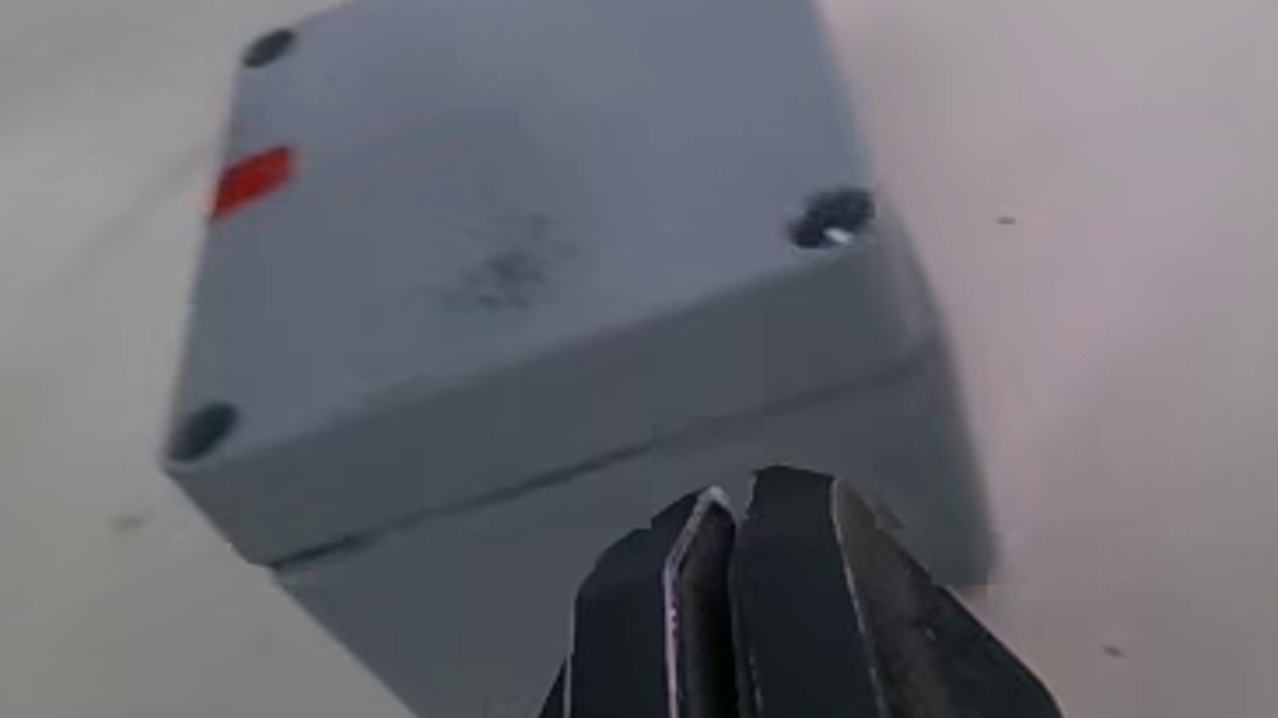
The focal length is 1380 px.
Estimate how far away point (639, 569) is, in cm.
9.1
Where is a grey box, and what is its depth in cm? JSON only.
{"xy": [554, 260], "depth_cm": 12.5}
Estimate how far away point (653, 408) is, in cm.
12.4
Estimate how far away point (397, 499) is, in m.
0.13
